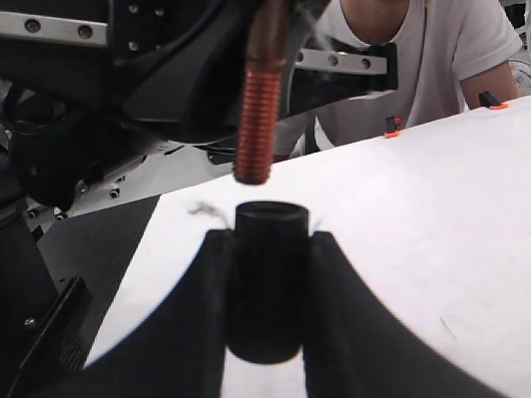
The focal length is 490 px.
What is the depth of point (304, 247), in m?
0.107
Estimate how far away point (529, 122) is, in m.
0.585
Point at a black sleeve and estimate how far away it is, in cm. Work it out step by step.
Position in the image: (265, 280)
Opposite edges: (265, 364), (273, 202)
Apparent size = √((273 − 265)² + (364 − 202)²) = 162 px
Real size ≈ 3.4 cm
Depth = focal length × real size ÷ apparent size = 490 × 3.4 ÷ 162 = 10.3 cm
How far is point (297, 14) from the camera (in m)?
0.101
